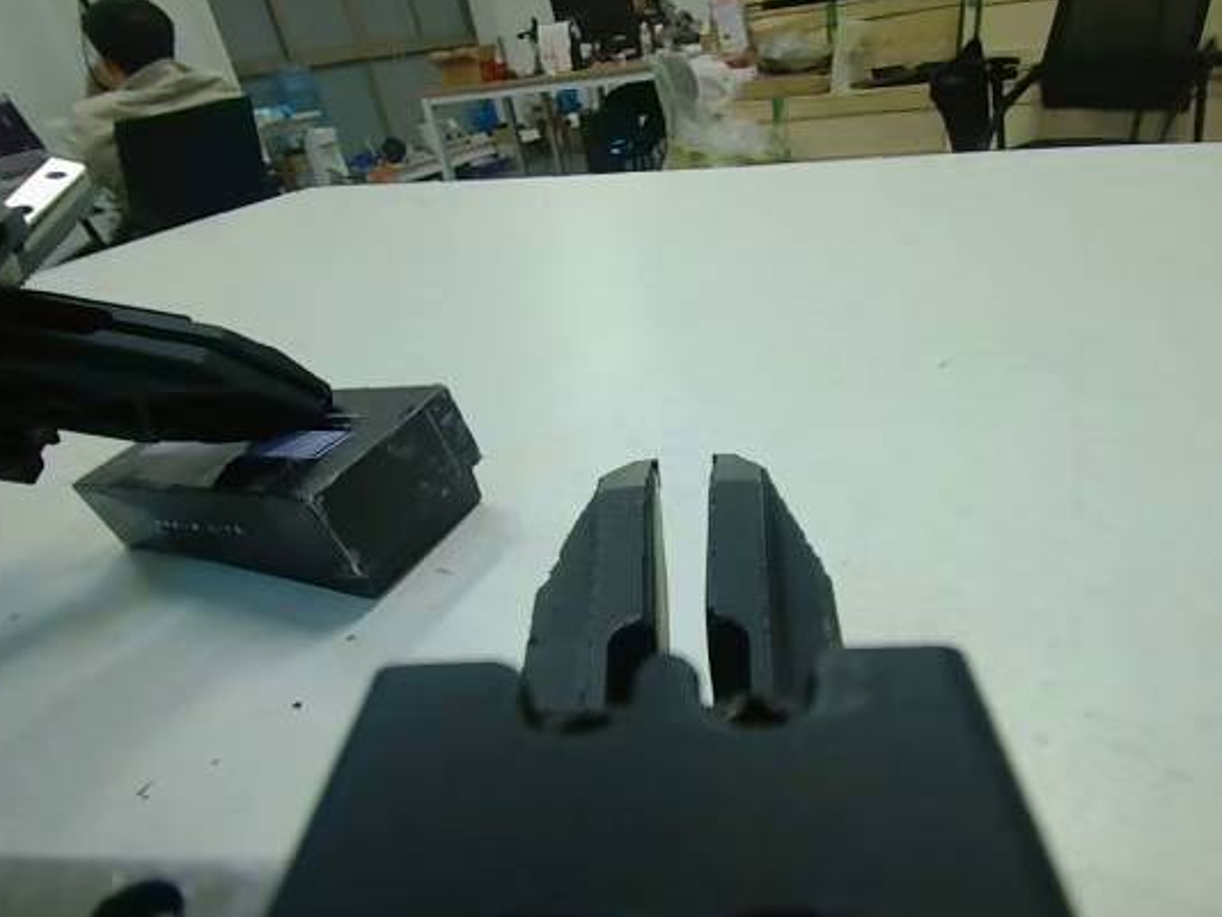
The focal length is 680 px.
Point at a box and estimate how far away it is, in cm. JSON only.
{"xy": [308, 491], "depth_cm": 16.6}
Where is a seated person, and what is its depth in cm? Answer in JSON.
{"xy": [147, 88], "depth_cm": 179.6}
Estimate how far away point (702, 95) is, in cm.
251.5
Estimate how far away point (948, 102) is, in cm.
199.7
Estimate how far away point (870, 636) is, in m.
0.149
